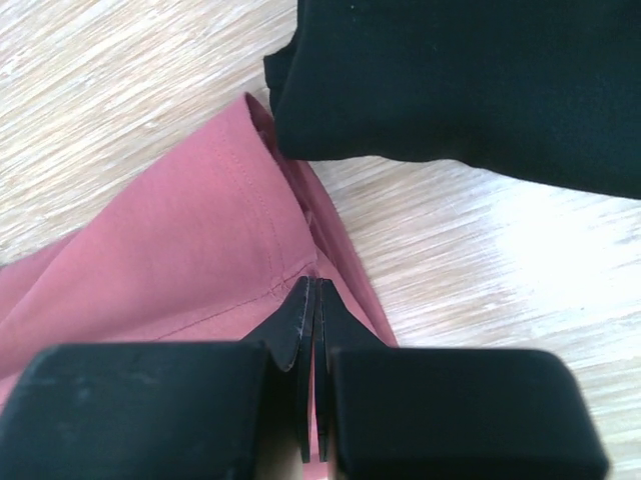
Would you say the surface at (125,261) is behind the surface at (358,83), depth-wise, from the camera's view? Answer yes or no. yes
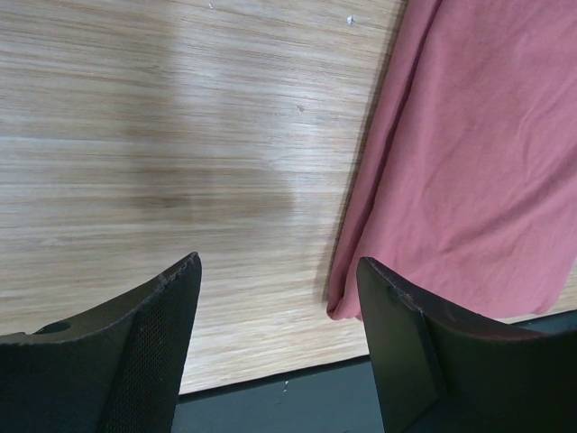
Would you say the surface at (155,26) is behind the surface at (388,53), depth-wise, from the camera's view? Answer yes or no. no
